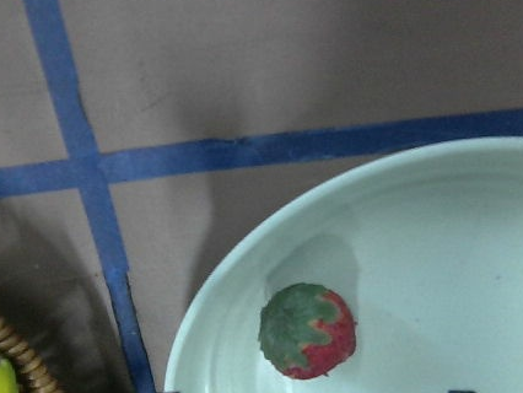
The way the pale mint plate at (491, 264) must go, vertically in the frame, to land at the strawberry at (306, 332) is down.
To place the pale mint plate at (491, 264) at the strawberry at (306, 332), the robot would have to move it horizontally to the left in the image.
